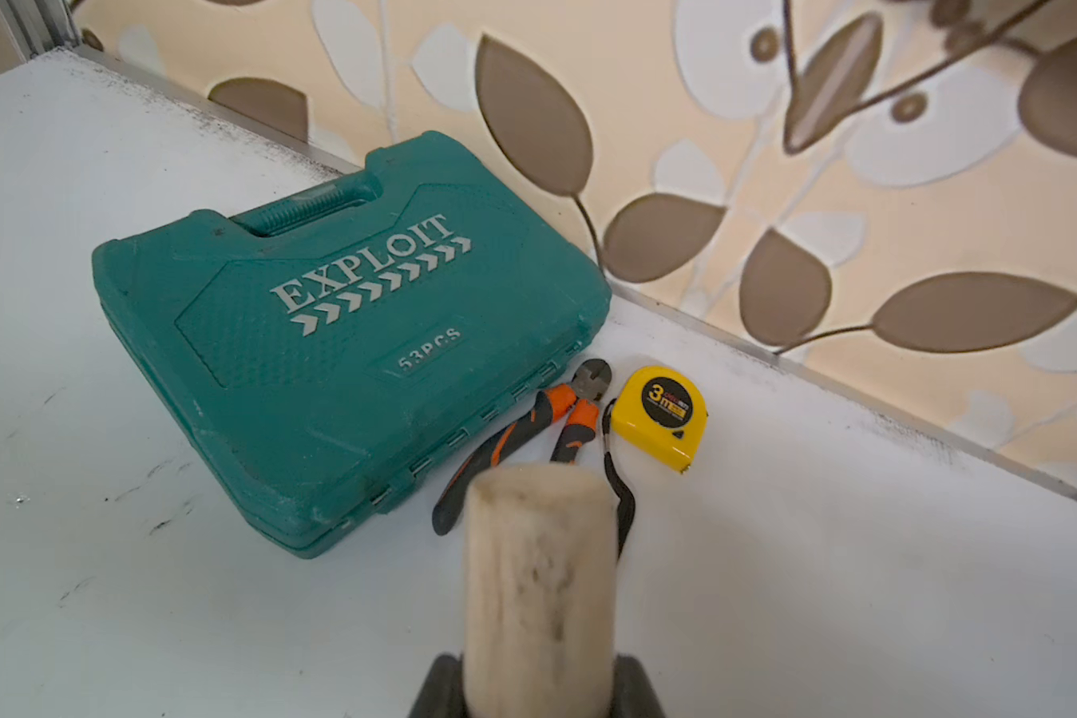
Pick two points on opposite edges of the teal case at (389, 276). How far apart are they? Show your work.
Physical span ≈ 23.6 cm
Opposite edges: (179, 423), (511, 192)
Apparent span = √((511 − 179)² + (423 − 192)²) = 404 px
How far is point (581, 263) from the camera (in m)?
0.348
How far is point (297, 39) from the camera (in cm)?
40.1
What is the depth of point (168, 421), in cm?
29.2
